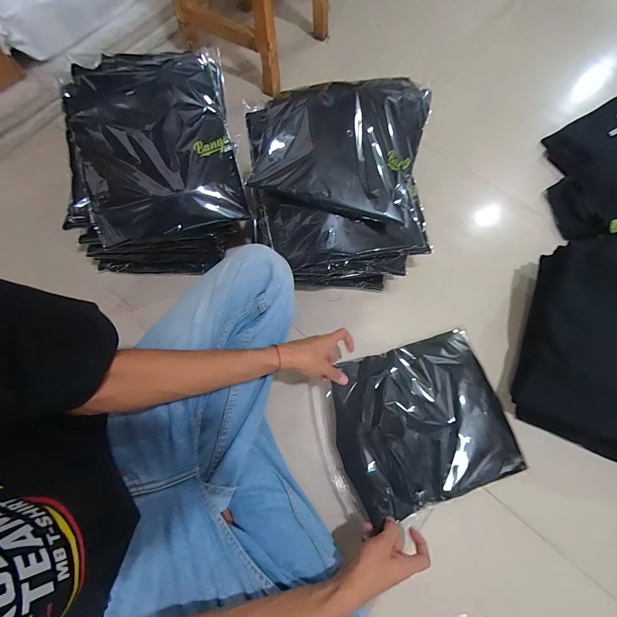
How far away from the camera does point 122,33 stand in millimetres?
922

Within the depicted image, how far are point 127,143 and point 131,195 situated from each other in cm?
9.8

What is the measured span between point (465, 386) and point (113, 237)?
0.719 m

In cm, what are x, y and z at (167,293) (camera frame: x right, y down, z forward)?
(-30.9, -3.2, 69.3)

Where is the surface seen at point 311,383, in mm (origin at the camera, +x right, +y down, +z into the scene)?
(5, 147, 624)

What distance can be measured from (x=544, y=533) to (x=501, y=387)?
250mm

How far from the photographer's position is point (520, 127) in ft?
2.793

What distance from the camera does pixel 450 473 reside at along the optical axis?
558mm

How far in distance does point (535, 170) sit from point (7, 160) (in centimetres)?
136.4

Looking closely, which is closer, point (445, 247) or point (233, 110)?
point (445, 247)

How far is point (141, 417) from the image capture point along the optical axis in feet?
1.506

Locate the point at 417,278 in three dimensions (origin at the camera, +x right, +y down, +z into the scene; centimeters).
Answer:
(24.2, -6.7, 70.4)

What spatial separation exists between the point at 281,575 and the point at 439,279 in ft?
1.988

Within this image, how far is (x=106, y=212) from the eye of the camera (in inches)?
22.95

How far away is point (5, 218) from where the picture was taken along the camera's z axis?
33.36 inches

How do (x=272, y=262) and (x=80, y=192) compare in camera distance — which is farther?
(x=80, y=192)

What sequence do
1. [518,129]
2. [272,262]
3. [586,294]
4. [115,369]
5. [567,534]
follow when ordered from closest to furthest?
[115,369] → [272,262] → [567,534] → [586,294] → [518,129]

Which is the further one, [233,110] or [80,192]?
[233,110]

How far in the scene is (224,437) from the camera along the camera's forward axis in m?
0.501

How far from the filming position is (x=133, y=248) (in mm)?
649

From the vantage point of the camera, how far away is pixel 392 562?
1.406ft

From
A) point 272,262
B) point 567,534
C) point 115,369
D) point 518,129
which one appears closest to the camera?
point 115,369

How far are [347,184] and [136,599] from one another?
2.157ft
